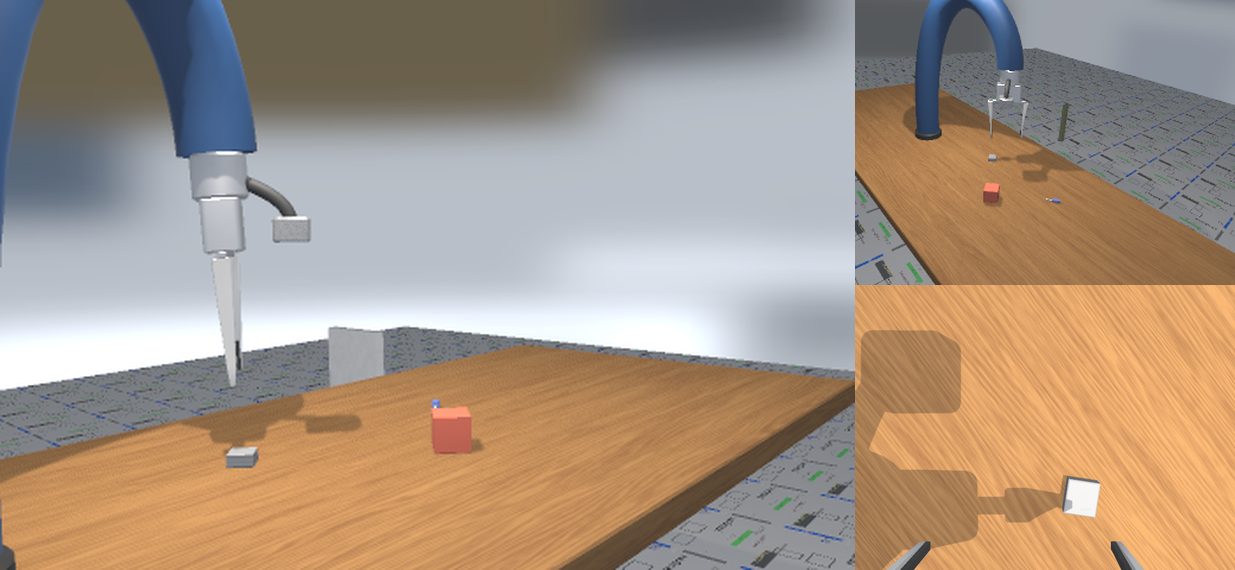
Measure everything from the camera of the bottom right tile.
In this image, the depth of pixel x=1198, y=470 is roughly 20.9 centimeters.
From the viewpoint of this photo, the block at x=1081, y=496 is 19.4 centimeters away.
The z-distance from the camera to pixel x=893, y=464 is 20.3 centimeters.
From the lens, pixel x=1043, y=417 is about 20.5 centimeters away.
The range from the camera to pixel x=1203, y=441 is 20.9 centimeters.
